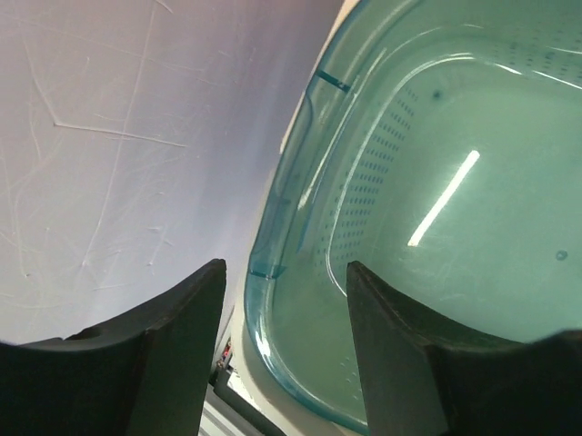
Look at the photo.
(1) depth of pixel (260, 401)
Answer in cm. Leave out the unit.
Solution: 18.8
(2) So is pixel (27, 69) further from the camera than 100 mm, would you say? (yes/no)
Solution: yes
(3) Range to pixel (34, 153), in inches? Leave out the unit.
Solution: 7.4
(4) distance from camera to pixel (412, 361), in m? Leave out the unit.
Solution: 0.072
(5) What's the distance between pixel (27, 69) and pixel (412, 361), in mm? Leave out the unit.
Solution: 208
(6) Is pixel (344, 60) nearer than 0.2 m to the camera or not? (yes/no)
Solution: yes
